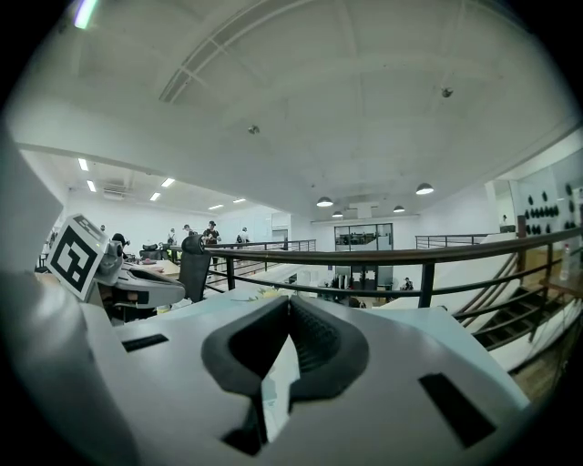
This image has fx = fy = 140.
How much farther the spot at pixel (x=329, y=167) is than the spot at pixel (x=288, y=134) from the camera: 119 centimetres.
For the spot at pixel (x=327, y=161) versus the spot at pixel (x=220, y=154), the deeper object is the spot at pixel (x=327, y=161).
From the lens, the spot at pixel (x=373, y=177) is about 421 centimetres away.
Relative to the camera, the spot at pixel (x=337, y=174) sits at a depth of 425 centimetres.
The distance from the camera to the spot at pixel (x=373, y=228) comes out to 589 centimetres.
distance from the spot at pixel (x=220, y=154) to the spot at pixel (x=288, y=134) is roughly 153 centimetres
